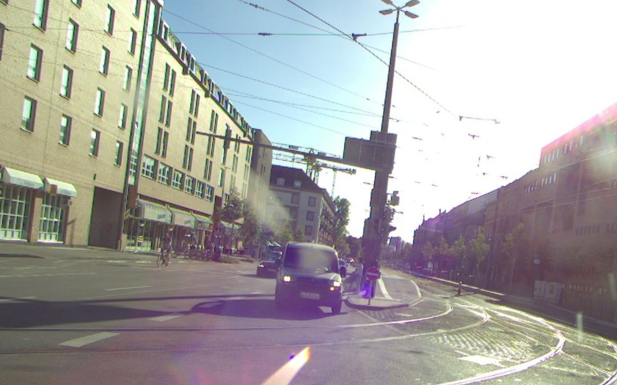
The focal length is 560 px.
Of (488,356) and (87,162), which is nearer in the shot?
(488,356)

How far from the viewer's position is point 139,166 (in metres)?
49.7

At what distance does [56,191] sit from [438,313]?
25.9m

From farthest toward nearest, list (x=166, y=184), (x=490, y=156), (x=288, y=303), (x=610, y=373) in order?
(x=166, y=184), (x=490, y=156), (x=288, y=303), (x=610, y=373)

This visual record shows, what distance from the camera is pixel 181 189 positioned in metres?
61.0

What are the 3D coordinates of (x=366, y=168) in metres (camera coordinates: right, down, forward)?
(2.53, -0.97, 24.00)

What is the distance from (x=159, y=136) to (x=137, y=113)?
5.34 m

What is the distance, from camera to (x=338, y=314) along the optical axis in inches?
575

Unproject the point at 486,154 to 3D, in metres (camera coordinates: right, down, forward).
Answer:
(6.30, -1.30, 19.52)

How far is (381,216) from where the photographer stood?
77.6 ft

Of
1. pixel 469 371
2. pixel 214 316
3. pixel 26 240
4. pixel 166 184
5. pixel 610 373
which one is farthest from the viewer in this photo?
pixel 166 184

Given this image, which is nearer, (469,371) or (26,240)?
(469,371)

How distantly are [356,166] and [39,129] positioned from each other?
20.7 meters

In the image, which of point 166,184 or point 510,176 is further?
point 166,184

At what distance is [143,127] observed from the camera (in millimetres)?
49989

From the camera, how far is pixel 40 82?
35014 millimetres

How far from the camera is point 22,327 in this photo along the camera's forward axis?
821 cm

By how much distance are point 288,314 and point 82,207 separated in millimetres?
30955

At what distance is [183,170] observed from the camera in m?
60.7

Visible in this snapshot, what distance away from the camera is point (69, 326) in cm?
875

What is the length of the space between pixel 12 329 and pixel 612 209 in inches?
2305

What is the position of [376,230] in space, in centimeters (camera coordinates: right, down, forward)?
(292, 157, 2378)

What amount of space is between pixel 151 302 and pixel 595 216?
57778 millimetres
